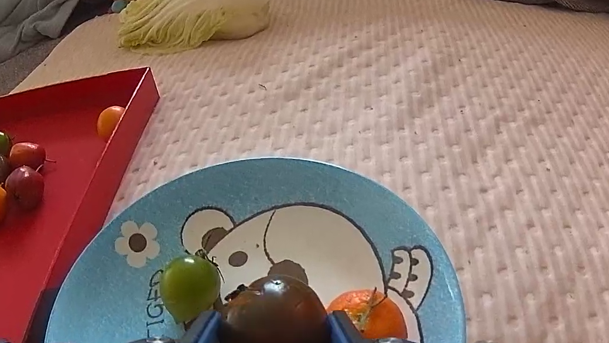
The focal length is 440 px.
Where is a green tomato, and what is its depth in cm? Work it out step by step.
Location: (191, 280)
Opposite edges: (163, 301), (217, 269)
Size in pixels = √((217 - 163)² + (301 - 269)²) = 63 px
True size ≈ 3.3 cm
Depth = focal length · true size / size in pixels = 440 · 3.3 / 63 = 23.0 cm
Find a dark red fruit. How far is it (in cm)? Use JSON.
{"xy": [26, 185], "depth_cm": 29.9}
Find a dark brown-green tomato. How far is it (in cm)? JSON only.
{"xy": [273, 328], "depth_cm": 12.5}
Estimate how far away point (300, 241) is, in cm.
24.5
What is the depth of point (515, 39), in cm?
36.3
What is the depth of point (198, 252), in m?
0.25
